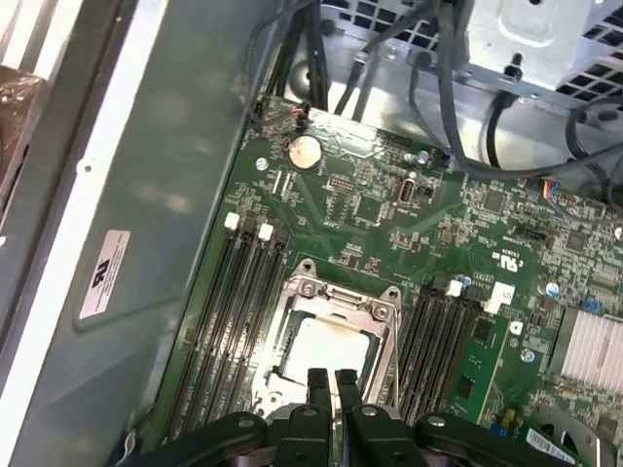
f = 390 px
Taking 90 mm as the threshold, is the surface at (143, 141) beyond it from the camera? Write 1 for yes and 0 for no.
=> 1
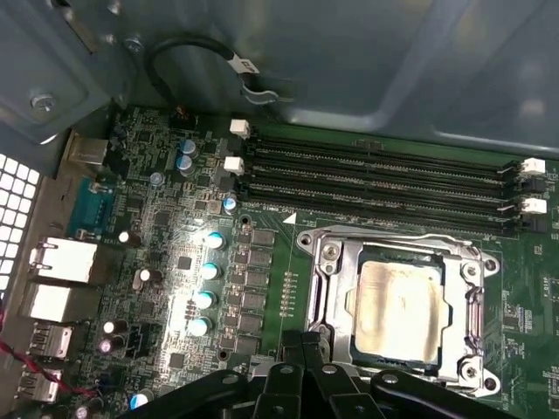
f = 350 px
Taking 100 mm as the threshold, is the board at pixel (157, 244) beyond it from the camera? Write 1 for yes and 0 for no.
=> 1
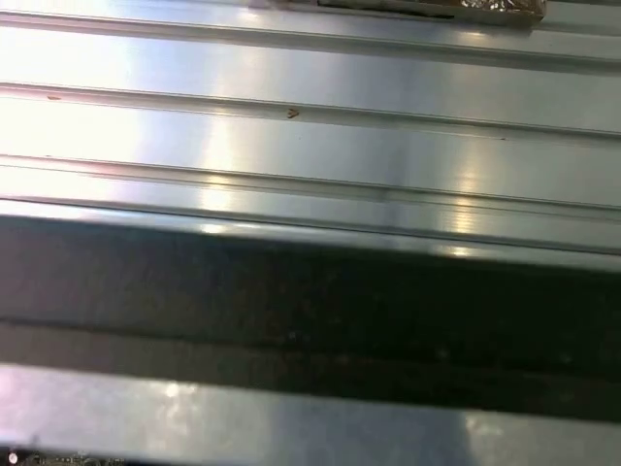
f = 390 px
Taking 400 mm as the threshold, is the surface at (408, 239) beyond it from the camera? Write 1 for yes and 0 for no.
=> 0
